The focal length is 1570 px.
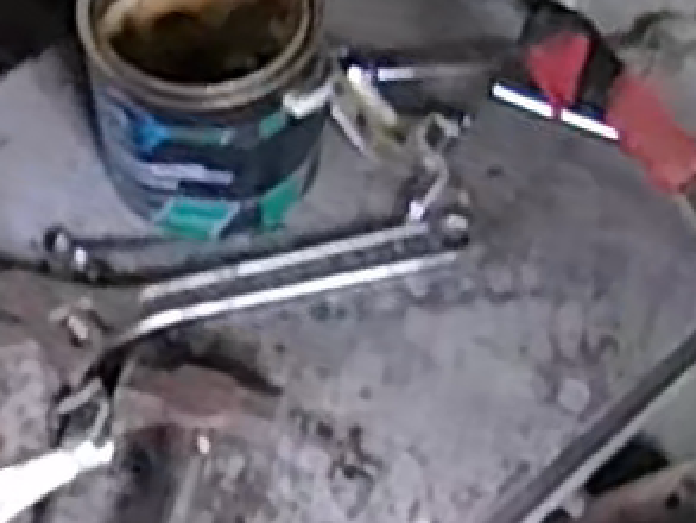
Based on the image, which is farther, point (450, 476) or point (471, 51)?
point (471, 51)

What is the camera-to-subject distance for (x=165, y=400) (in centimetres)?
101.3

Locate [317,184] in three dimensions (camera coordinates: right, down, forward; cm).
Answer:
(-2.2, -5.6, 114.5)

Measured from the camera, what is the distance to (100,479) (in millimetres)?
1016

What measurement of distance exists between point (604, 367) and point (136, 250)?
0.337 m

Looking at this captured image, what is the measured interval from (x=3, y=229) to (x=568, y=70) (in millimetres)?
420

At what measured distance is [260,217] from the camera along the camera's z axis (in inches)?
44.02

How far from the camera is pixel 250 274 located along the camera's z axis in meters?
1.089

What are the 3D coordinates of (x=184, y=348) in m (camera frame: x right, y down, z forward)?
(-0.111, 0.059, 1.063)

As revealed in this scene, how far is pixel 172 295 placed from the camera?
1077mm

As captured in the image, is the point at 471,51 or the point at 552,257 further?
the point at 471,51

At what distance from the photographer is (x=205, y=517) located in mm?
998

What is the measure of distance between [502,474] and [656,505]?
1.799ft

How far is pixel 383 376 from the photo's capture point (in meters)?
1.055

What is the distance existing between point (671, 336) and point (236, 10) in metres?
0.393

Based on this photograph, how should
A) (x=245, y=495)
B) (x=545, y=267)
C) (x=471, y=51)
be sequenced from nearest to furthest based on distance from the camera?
(x=245, y=495), (x=545, y=267), (x=471, y=51)

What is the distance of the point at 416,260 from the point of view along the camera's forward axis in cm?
110.9

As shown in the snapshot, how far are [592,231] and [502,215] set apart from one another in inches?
2.59

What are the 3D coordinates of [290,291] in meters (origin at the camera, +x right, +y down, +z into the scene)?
(-0.040, 0.021, 1.088)

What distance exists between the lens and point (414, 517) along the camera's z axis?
1.006 m

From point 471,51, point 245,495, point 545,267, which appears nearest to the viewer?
point 245,495

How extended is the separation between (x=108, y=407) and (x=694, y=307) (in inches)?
16.50

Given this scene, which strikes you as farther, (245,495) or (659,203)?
(659,203)
